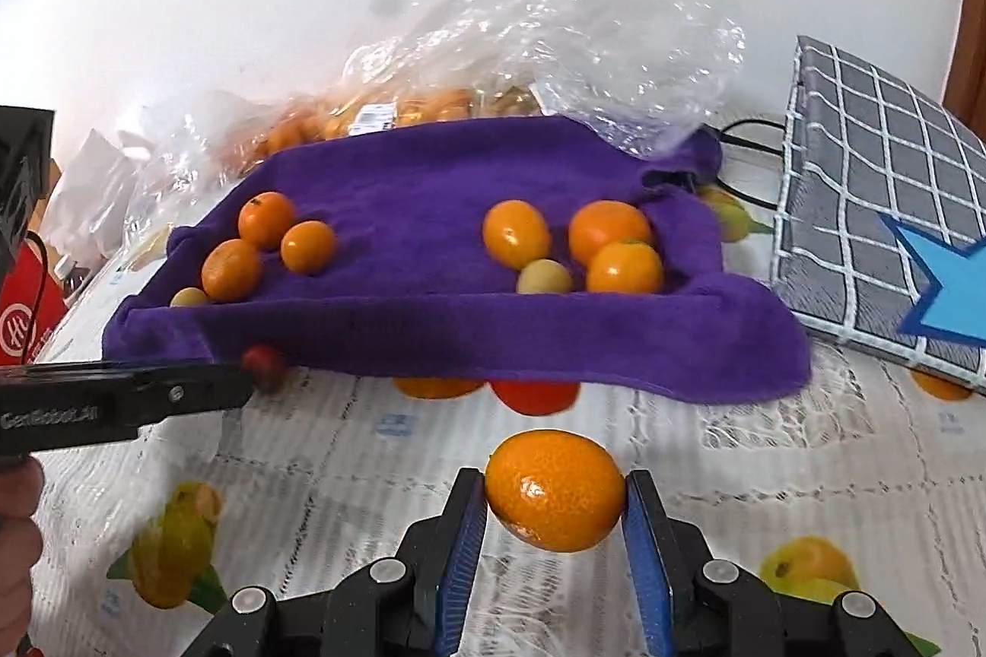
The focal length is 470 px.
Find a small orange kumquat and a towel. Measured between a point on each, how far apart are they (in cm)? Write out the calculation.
Small orange kumquat: at (554, 489), depth ≈ 10.0 cm
Towel: at (469, 318), depth ≈ 17.5 cm
Gap in the image plane ≈ 5.5 cm
Depth gap = 17.5 - 10.0 = 7.5 cm
Distance = √(gap in the image plane² + depth gap²) = √(5.5² + 7.5²) = 9.3 cm
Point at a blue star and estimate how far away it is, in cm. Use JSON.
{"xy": [936, 248], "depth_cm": 20.8}
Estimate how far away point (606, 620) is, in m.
0.128
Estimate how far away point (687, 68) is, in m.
0.262
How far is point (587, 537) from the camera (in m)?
0.101
